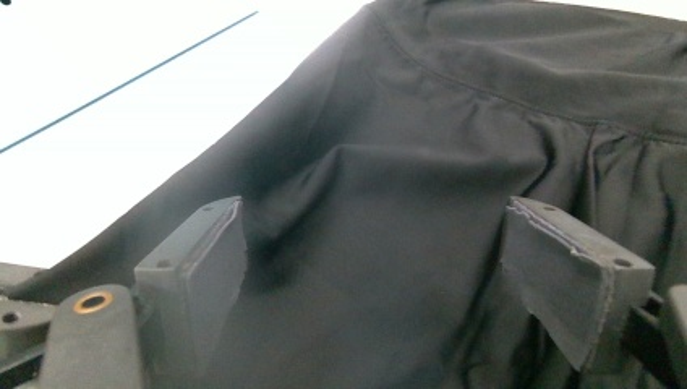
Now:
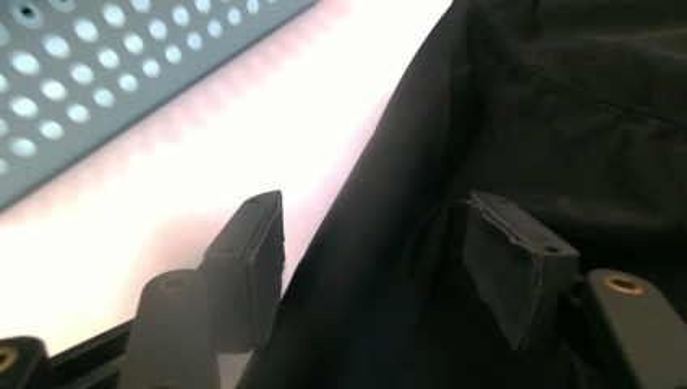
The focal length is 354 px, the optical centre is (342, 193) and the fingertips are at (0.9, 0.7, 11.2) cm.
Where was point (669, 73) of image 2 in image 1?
[507, 65]
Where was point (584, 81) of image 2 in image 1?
[452, 71]
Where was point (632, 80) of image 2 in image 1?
[485, 70]
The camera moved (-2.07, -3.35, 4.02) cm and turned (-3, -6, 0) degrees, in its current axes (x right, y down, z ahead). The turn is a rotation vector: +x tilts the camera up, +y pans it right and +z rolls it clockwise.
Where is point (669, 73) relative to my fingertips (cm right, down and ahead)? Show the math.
Match in image 1: (507, 65)
Lens distortion: small
Without the rotation = (507, 65) rotated by (3, 6, 0) degrees = (559, 35)
Disparity in x = 559 - 669 = -110 px
Pixels from centre = 559 - 342 = 217 px
Depth = (focal length * move right - pixels from centre * move ahead) / disparity = (354 * (-2.07) - 217 * 4.02) / (-110) = (-732.78 - 872.34) / (-110) = -1605.12 / (-110) = 14.6 cm
Right of the camera = (x - centre x) * depth / focal length = (669 - 342) * 14.6 / 354 = 13.5 cm
Down from the camera = (y - centre y) * depth / focal length = (73 - 193) * 14.6 / 354 = -4.9 cm
Offset = (right, down, depth) - fingertips = (13.5, -4.9, 14.6) - (0.9, 0.7, 11.2) = (12.6, -5.6, 3.4) cm
Between the fingers? no
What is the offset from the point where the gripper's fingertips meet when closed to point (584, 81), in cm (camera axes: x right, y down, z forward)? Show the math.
Match in image 1: (452, 71)
Lens distortion: small
Without the rotation = (452, 71) rotated by (3, 6, 0) degrees = (497, 44)
Disparity in x = 497 - 584 = -87 px
Pixels from centre = 497 - 342 = 155 px
Depth = (focal length * move right - pixels from centre * move ahead) / disparity = (354 * (-2.07) - 155 * 4.02) / (-87) = (-732.78 - 623.1) / (-87) = -1355.88 / (-87) = 15.6 cm
Right of the camera ~ 10.8 cm
Down from the camera ~ -5.0 cm
Offset = (right, down, depth) - fingertips = (10.8, -5.0, 15.6) - (0.9, 0.7, 11.2) = (9.9, -5.7, 4.4) cm
Between the fingers? no
